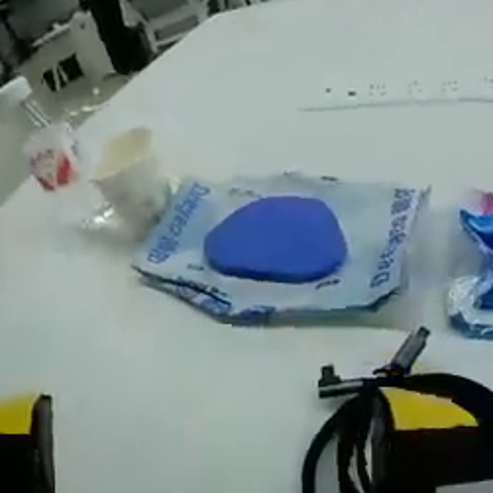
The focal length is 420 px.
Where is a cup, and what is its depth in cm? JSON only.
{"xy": [128, 175], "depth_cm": 33.2}
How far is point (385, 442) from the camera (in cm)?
8.3
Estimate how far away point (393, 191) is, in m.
0.269
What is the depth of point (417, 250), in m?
0.246
